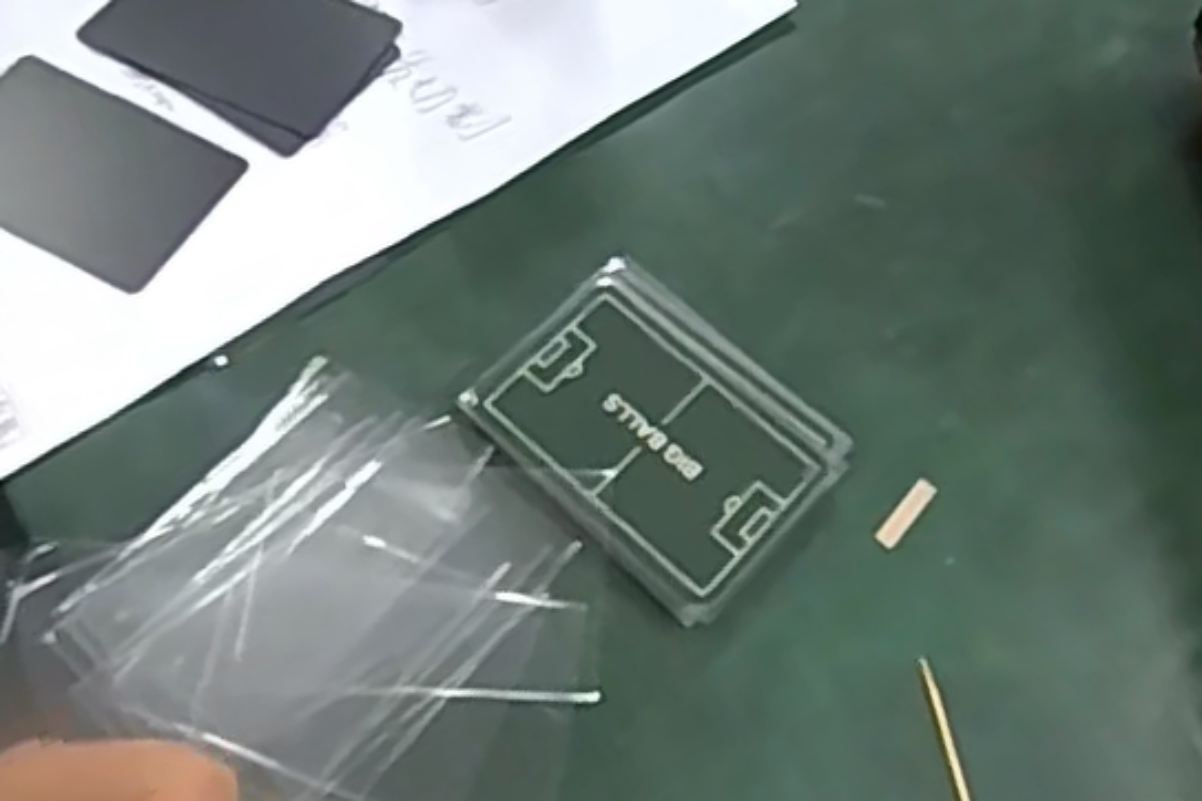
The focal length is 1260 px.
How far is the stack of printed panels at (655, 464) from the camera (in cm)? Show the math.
Edge pixels: (546, 317), (778, 544)
True size ≈ 8.9 cm
Apparent size = √((778 - 546)² + (544 - 317)²) = 325 px
Depth = focal length × true size / apparent size = 1260 × 8.9 / 325 = 34.5 cm
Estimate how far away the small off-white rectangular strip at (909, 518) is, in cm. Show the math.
Edge pixels: (931, 482), (880, 546)
True size ≈ 2.2 cm
Apparent size = √((931 - 880)² + (546 - 482)²) = 82 px
Depth = focal length × true size / apparent size = 1260 × 2.2 / 82 = 33.8 cm
